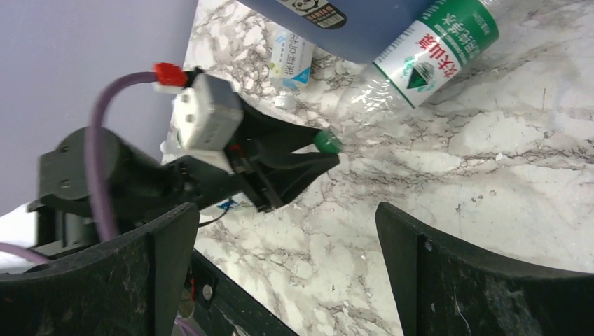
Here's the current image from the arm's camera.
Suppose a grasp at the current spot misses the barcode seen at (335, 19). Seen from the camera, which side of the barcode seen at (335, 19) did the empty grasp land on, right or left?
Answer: left
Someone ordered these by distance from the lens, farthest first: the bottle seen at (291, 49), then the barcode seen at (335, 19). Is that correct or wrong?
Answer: correct
